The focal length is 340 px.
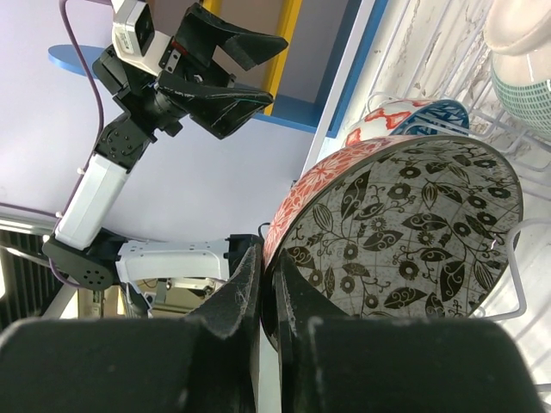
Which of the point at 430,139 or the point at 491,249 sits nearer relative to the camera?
the point at 430,139

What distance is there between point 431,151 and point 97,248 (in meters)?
0.58

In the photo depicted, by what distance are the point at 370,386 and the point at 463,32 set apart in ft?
1.29

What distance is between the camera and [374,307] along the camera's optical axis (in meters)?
0.18

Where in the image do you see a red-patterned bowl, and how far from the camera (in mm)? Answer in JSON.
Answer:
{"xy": [405, 232], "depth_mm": 182}

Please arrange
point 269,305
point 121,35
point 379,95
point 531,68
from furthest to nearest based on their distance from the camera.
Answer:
point 379,95 → point 121,35 → point 531,68 → point 269,305

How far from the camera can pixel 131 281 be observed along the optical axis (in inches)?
23.70

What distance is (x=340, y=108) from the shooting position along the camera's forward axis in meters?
0.61

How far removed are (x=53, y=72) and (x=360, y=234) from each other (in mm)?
835

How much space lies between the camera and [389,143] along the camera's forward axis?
0.402 ft

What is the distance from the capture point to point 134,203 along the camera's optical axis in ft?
3.00

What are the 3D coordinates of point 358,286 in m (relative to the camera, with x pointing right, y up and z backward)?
(0.046, -0.043, -0.183)

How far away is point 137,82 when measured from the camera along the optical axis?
0.43 metres

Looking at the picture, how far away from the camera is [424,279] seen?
182 mm

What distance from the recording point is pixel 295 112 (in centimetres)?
67.7

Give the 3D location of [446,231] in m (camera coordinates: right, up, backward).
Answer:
(0.091, -0.013, -0.177)

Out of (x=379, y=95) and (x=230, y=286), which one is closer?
(x=230, y=286)

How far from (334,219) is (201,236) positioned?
849 millimetres
